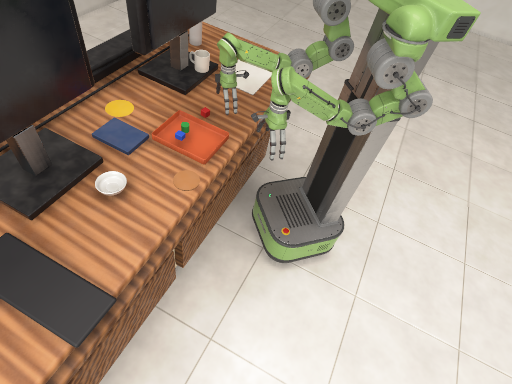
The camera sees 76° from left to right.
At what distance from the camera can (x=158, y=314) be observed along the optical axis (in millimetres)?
1663

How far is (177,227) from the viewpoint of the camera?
1.168 m

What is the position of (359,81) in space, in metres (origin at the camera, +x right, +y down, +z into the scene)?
(0.423, -0.452, 1.344)

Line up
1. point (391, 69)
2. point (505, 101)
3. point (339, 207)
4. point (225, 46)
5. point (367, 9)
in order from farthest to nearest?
point (367, 9) → point (505, 101) → point (339, 207) → point (225, 46) → point (391, 69)

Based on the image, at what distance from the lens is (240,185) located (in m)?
2.065

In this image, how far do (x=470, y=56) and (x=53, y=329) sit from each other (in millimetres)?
5149

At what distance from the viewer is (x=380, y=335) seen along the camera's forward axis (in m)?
1.769

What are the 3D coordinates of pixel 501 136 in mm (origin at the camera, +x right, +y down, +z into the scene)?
(2364, -535, 3166)

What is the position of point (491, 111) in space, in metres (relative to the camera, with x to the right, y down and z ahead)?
(2.460, -0.841, 3.434)

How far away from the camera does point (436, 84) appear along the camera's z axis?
361.8 centimetres

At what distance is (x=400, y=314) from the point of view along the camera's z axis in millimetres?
1862

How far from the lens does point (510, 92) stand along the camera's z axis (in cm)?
376.7

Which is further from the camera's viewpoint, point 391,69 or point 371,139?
point 371,139

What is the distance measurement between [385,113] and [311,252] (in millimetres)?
1005

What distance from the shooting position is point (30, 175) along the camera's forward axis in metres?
1.127

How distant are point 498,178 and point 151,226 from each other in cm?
291.1

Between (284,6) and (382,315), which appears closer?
(382,315)

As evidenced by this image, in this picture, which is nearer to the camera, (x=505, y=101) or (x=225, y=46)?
(x=225, y=46)

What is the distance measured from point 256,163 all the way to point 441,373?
155.9 centimetres

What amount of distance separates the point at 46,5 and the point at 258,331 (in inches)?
61.64

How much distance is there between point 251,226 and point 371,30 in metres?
1.268

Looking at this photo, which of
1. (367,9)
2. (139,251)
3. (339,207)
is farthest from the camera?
(367,9)

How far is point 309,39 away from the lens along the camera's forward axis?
12.566ft
